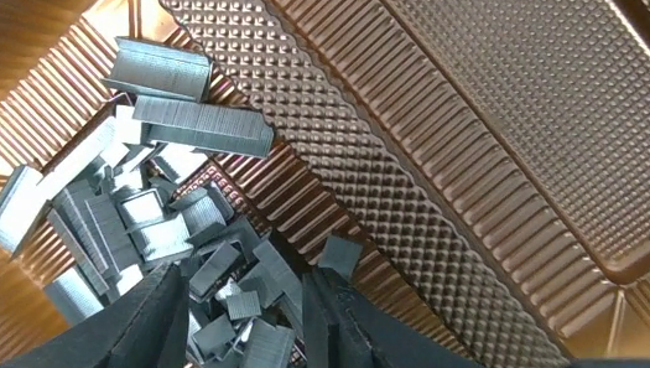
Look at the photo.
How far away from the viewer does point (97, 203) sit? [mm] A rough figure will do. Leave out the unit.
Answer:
150
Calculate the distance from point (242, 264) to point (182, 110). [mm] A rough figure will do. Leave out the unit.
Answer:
48
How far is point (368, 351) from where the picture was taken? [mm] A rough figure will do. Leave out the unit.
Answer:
85
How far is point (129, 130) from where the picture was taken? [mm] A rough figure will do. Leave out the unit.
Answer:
146
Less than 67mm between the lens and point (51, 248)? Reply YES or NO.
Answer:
NO
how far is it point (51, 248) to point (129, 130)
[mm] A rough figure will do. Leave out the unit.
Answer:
47
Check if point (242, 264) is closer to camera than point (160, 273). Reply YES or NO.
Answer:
NO
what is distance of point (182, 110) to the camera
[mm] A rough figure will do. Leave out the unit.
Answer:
144
